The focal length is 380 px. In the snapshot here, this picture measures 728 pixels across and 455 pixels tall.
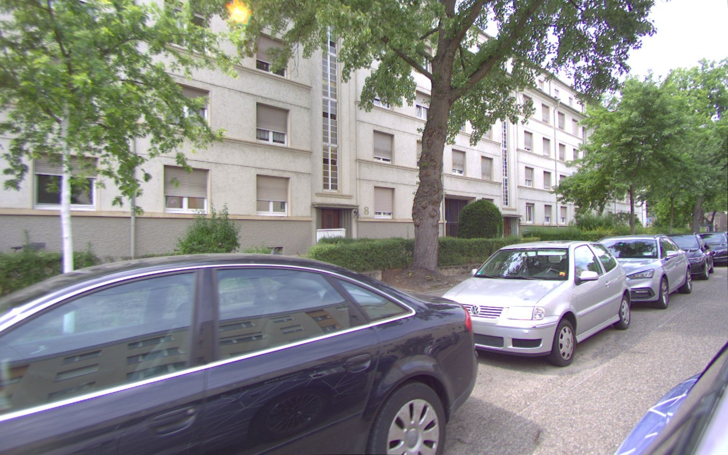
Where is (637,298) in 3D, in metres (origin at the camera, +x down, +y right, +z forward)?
(1.38, 5.34, 7.22)

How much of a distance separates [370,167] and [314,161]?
3511 millimetres

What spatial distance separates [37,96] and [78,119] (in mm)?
615

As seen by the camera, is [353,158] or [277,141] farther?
[353,158]

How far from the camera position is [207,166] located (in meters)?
14.6

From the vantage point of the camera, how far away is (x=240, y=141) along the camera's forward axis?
1552 cm

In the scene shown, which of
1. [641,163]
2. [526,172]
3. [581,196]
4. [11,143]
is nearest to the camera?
[11,143]

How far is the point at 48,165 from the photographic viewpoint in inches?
459

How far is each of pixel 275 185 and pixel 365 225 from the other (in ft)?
17.7

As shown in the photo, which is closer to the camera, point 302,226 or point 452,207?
point 302,226

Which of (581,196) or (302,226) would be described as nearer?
(302,226)

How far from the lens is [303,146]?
17.5 meters

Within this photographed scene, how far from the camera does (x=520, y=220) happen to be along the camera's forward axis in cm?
3079

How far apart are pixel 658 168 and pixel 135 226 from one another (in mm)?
28983

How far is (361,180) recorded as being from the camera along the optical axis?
19.7 metres

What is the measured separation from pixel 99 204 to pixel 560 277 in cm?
1346

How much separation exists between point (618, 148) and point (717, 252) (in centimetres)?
926

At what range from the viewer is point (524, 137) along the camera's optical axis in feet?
103

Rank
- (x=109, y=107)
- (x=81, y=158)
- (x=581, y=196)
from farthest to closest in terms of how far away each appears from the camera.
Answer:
(x=581, y=196) > (x=81, y=158) > (x=109, y=107)

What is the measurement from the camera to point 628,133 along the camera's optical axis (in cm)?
2043

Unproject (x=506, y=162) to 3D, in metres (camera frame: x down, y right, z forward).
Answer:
(-4.70, 11.89, 30.40)

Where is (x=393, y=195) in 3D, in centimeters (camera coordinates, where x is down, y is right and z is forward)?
(-154, 196, 2143)

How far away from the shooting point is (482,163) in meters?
27.2
